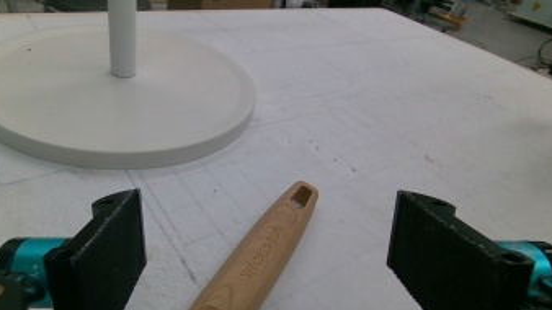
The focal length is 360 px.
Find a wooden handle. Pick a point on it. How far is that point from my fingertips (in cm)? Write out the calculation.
Where the fingertips would meet: at (263, 219), depth ≈ 11.4 cm
Wooden handle: at (247, 273), depth ≈ 15.0 cm
Ahead = object depth − fingertip depth = 15.0 − 11.4 = 3.6 cm
Right of the fingertips ≈ -0.4 cm
Down from the fingertips ≈ 2.5 cm
Total distance = √(ahead² + right² + down²) = √(3.6² + (-0.4)² + 2.5²) = 4.4 cm
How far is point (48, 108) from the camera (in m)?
0.229
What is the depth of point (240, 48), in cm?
39.0
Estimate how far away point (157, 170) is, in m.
0.218
